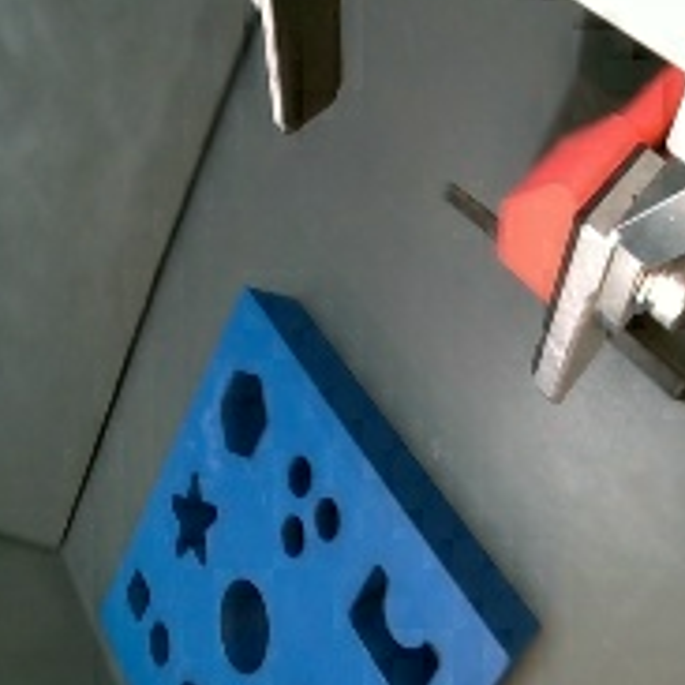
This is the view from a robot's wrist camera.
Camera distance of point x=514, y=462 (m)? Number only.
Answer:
0.320
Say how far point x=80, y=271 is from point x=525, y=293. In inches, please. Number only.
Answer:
14.5
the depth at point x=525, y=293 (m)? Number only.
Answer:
0.321
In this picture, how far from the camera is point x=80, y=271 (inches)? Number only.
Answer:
19.7
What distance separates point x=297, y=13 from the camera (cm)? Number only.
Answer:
14.3
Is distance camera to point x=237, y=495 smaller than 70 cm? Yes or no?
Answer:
yes
